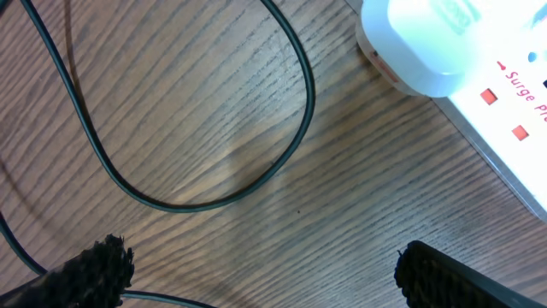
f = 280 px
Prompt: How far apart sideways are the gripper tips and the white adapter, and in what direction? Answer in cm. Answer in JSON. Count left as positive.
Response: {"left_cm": -6.4}

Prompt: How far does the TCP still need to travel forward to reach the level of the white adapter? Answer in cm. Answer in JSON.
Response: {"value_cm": 2.9}

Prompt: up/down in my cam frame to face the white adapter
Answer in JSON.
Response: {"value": "up"}

